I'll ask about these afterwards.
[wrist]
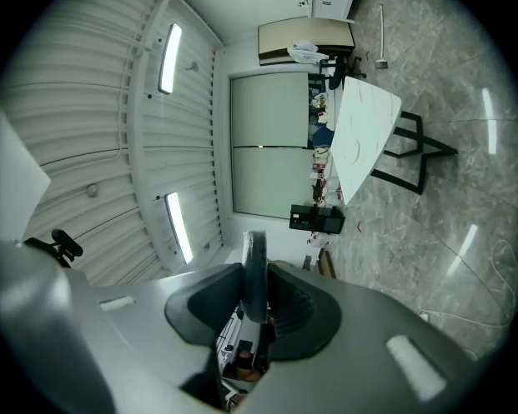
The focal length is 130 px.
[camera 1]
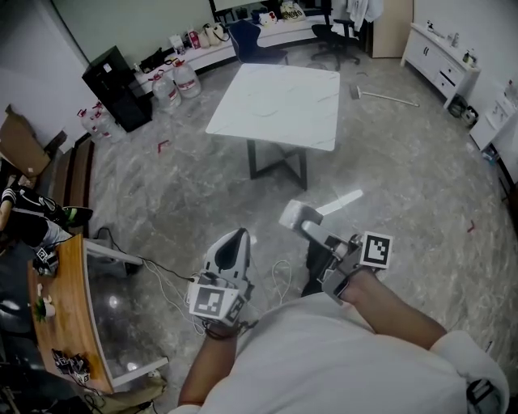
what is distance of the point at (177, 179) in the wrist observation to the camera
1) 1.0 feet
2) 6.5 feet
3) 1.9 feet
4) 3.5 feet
2) 6.5 feet
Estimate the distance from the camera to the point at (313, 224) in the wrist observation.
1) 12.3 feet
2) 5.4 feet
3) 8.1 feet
3) 8.1 feet
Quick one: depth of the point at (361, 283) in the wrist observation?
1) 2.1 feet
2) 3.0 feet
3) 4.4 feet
3) 4.4 feet
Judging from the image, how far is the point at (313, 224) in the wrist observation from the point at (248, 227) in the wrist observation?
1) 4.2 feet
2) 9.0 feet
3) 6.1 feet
3) 6.1 feet
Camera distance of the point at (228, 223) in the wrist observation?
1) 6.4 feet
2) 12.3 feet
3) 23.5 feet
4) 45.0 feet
2) 12.3 feet
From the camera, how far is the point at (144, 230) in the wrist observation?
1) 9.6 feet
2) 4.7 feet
2) 4.7 feet
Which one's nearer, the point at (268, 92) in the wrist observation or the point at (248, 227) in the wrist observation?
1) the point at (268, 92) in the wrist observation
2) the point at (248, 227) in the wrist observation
1) the point at (268, 92) in the wrist observation
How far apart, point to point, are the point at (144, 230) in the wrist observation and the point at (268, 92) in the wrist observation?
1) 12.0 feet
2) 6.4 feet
1) 12.0 feet
